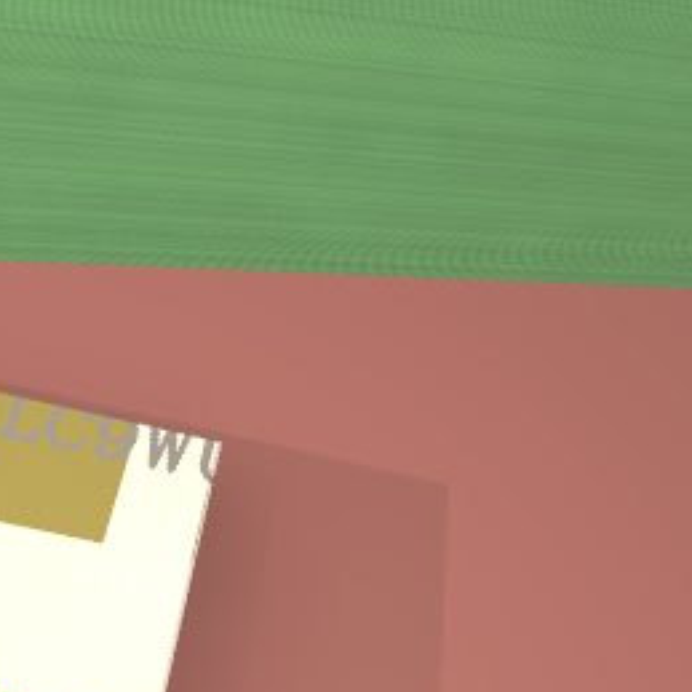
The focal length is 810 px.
Q: The point at [367, 452] vs the point at [602, 105]: is the first one nearer the camera?
A: yes
Q: The point at [541, 356] vs the point at [575, 102]: is the first one nearer the camera?
A: yes
Q: The point at [567, 255] vs the point at [332, 28]: is the first one nearer the camera?
A: no
Q: If I'm looking through this camera, how far away is the point at [343, 220]? Answer in a sentence.
A: It's 530 millimeters away.
Q: Distance from the point at [575, 102] to the point at [541, 356]? Answer in a sentence.
A: That's roughly 289 millimeters.
Q: How far is the point at [367, 452] to the point at [567, 255]? Tell me briefly.
A: About 426 millimeters, straight-line.
